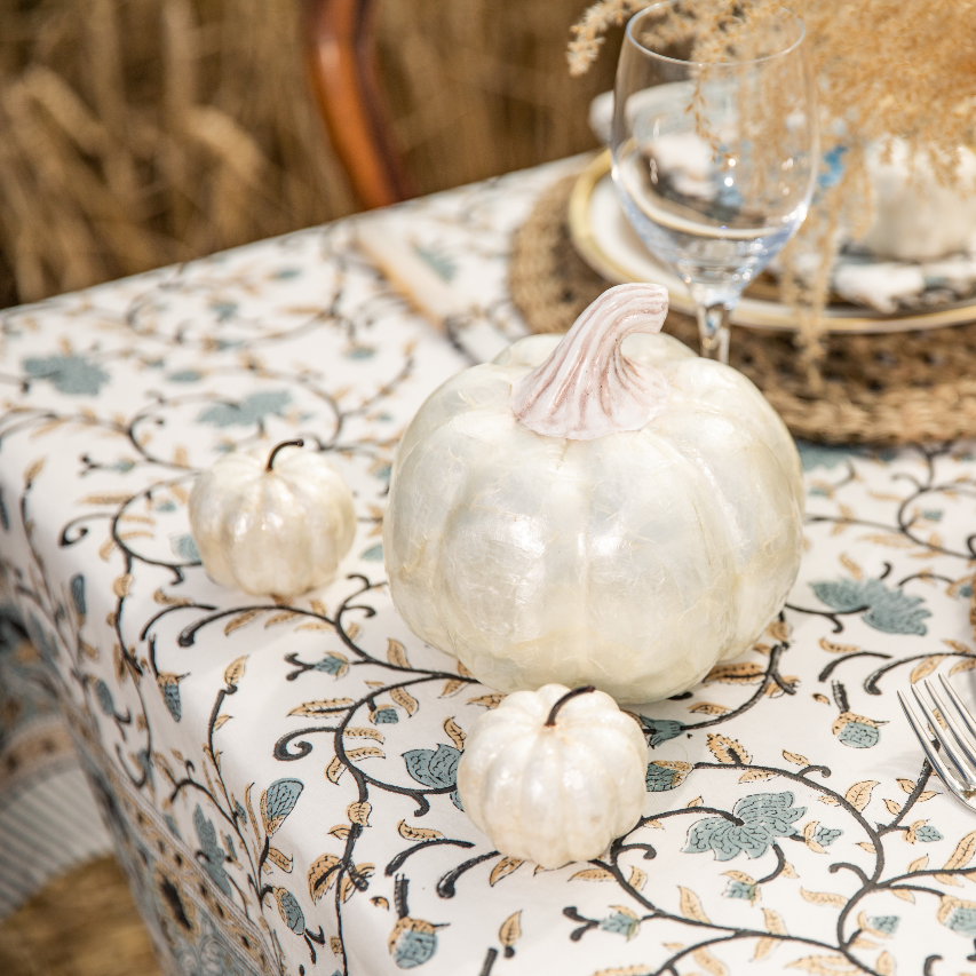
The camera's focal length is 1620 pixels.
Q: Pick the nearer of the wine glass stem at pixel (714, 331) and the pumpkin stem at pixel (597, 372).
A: the pumpkin stem
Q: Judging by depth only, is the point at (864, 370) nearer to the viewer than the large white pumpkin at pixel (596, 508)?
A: no
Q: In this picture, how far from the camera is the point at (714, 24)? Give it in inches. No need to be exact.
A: 33 in
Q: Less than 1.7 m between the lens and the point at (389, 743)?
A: yes
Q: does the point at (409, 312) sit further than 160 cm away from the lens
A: no
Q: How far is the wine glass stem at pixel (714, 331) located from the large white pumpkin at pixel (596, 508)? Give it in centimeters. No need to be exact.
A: 23 cm
